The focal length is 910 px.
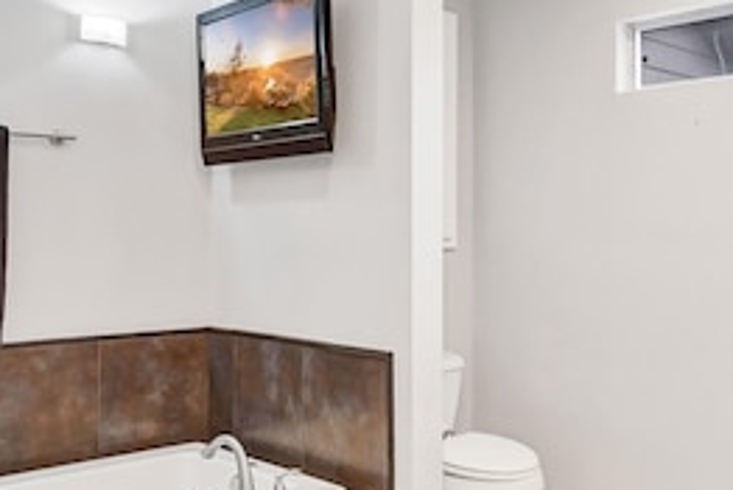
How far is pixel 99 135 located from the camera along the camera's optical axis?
3554 millimetres

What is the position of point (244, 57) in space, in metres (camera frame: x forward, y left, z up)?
(3.39, 0.42, 0.69)

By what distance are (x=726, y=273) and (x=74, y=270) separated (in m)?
2.35

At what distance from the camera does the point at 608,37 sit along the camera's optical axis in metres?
3.51

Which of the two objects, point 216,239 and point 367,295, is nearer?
point 367,295

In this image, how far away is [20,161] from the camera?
11.1 feet

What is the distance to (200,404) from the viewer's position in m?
3.80

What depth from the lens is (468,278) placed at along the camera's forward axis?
4.17 metres

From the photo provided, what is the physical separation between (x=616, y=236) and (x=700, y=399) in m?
0.71

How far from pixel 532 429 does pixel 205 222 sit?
1625mm

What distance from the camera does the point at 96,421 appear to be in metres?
3.53

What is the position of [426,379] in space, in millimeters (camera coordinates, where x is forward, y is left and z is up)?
(2879, -202, -420)

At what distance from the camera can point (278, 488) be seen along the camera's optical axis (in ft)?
10.1

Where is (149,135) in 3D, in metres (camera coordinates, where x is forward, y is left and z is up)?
(3.67, 0.81, 0.43)

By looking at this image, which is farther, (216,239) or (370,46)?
(216,239)

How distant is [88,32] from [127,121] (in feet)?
1.17

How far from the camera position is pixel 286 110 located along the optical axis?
10.6ft

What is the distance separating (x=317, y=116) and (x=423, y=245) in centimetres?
59

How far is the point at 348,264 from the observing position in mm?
3107

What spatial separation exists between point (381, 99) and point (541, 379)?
155 cm
